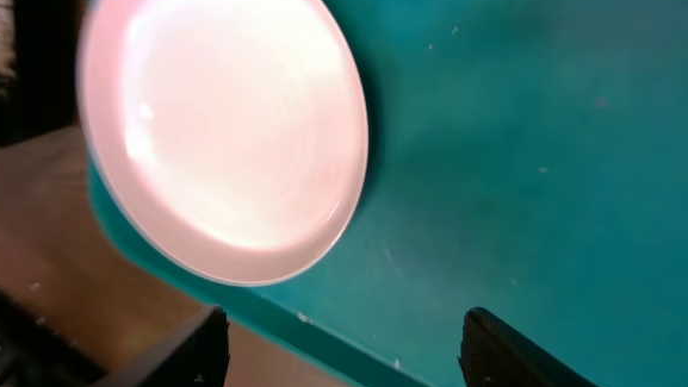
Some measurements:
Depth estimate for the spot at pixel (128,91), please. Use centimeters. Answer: ~23.6 centimeters
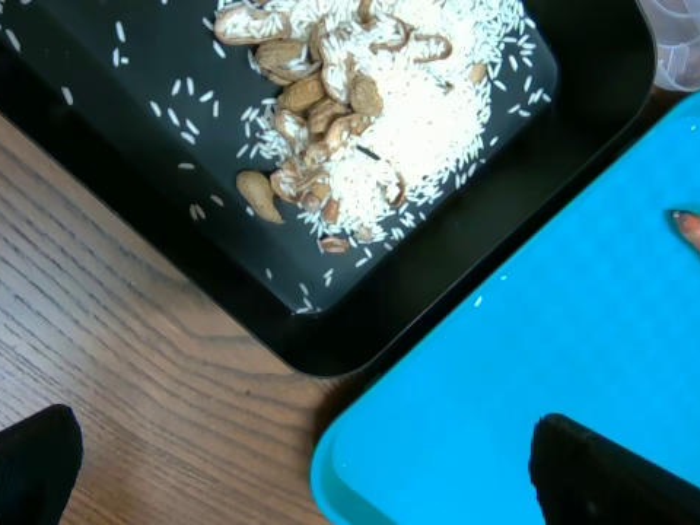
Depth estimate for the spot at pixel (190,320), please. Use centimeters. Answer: ~21.2 centimeters
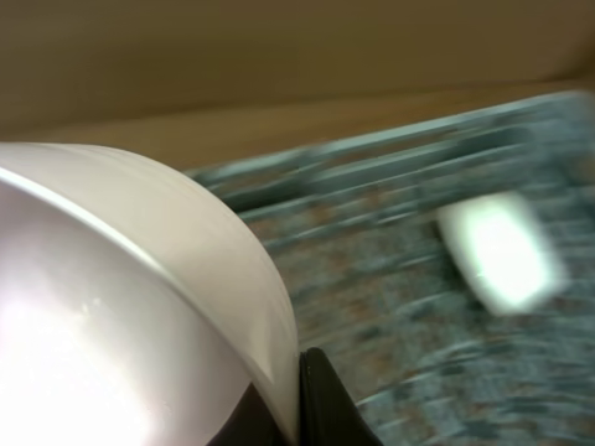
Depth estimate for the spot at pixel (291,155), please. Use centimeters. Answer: ~35.5 centimeters
